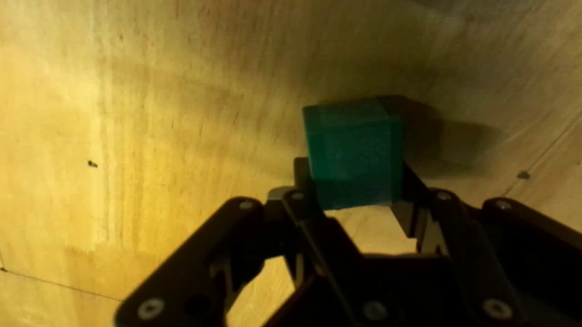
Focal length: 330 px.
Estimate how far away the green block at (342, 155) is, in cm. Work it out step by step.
Actual size ≈ 3.9 cm
Endpoints: (309, 159), (403, 149)
Size in pixels = √((403 − 309)² + (159 − 149)²) = 95 px
Distance = focal length × actual size / size in pixels = 330 × 3.9 / 95 = 13.5 cm
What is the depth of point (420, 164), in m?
0.184
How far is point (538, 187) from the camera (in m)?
0.184
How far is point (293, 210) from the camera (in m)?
0.116
